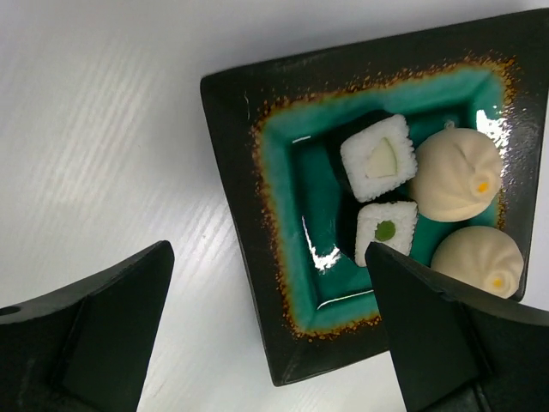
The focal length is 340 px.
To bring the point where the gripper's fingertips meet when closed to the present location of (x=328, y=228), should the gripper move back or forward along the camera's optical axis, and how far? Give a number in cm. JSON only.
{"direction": "forward", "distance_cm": 6.6}

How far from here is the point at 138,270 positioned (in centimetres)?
11.2

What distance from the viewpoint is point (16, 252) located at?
186mm

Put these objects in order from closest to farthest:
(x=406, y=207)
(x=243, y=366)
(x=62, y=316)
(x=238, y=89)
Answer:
(x=62, y=316) → (x=238, y=89) → (x=406, y=207) → (x=243, y=366)

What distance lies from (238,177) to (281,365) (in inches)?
5.33

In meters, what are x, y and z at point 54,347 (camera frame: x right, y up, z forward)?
(-0.047, -0.029, 0.070)

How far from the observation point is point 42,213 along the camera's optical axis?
18.2 centimetres

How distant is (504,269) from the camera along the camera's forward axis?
0.701 feet

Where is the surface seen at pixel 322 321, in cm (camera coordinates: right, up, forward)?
(3.3, -7.9, 23.5)

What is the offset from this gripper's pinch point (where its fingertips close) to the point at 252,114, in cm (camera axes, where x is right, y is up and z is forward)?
(-1.0, 6.8, 2.2)

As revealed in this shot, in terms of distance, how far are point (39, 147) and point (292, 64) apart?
0.447 feet

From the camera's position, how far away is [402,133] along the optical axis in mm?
178

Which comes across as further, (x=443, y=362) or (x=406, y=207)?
(x=406, y=207)

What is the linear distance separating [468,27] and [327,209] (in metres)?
0.125

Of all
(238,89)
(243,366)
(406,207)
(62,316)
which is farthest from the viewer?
(243,366)

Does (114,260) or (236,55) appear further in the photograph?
(114,260)

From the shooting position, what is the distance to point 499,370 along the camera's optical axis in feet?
0.213

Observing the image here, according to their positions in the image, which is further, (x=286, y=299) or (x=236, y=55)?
(x=286, y=299)

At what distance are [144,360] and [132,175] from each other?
0.344 ft

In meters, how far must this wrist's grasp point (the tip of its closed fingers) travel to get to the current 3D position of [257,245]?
0.044

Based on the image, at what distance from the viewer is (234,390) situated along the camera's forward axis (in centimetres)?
25.8

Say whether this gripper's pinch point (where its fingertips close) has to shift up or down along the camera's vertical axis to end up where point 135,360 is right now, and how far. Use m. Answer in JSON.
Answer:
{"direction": "down", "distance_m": 0.031}

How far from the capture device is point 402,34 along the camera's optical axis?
0.560 ft

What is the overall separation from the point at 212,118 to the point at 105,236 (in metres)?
0.097

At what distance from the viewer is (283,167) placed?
0.190 m

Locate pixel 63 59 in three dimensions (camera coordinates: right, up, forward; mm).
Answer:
(-103, 72, 160)

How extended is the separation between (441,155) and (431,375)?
0.436ft
